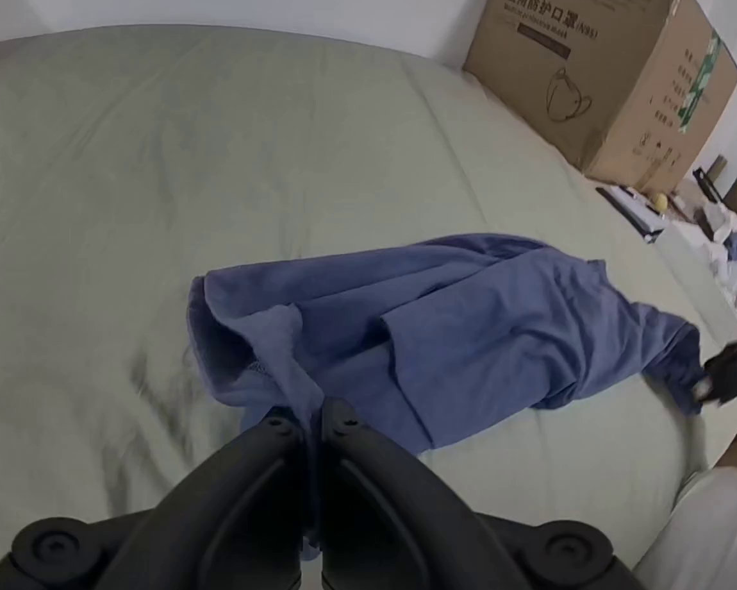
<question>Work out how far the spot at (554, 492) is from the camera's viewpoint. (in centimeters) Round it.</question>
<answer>It's roughly 24 cm from the lens.</answer>
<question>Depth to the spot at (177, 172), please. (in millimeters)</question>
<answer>Roughly 319 mm.</answer>
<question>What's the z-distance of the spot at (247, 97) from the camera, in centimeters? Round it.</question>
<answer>It's about 46 cm away.</answer>
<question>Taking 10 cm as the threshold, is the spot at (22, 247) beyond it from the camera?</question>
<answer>yes</answer>
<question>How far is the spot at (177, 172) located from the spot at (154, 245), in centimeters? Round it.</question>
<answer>Just about 11 cm.</answer>
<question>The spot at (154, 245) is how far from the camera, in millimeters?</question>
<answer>260 mm, roughly.</answer>
